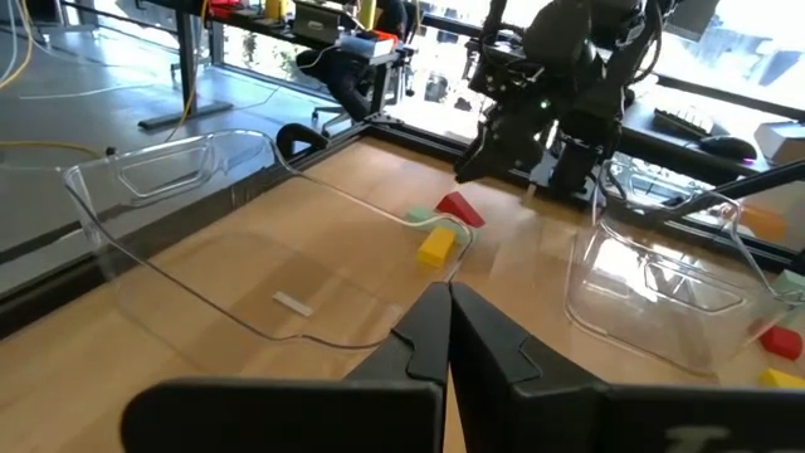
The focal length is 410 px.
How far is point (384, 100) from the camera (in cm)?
240.6
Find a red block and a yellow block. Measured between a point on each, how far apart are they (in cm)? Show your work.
Red block: pixel (454, 205), depth ≈ 56.4 cm
Yellow block: pixel (434, 249), depth ≈ 46.3 cm
Gap in the image plane ≈ 6.6 cm
Depth gap = 56.4 − 46.3 = 10.1 cm
Straight-line distance = √(gap in the image plane² + depth gap²) = √(6.6² + 10.1²) = 12.1 cm
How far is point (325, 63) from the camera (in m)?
2.213
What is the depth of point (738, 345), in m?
0.372
